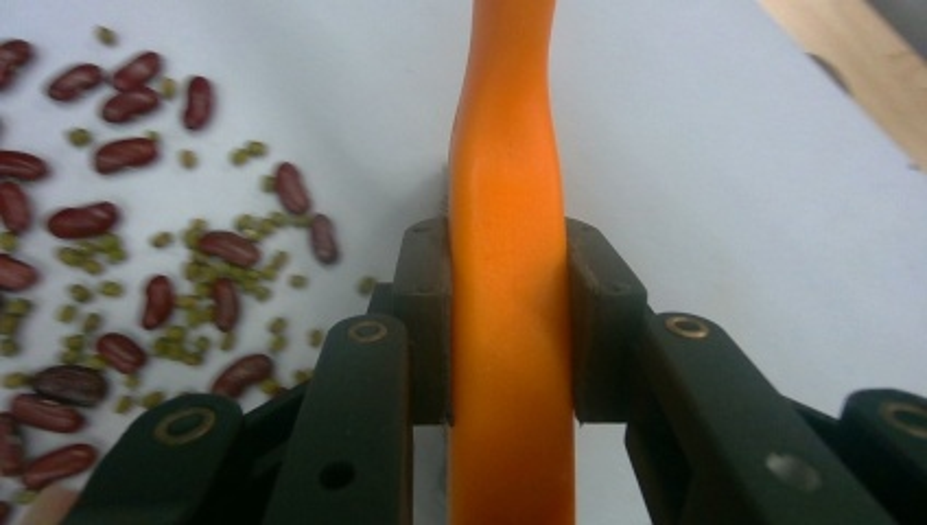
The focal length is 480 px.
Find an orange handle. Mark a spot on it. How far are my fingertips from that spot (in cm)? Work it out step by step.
Where the fingertips would meet: pixel (500, 289), depth ≈ 11.2 cm
Orange handle: pixel (510, 473), depth ≈ 7.5 cm
Forward = object depth - fingertip depth = 7.5 - 11.2 = -3.7 cm
Right of the fingertips ≈ -0.1 cm
Down from the fingertips ≈ 2.7 cm
Straight-line distance = √(forward² + right² + down²) = √((-3.7)² + (-0.1)² + 2.7²) = 4.6 cm
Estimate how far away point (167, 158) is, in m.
0.14
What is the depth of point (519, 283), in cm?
7.9
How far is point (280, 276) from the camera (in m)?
0.14
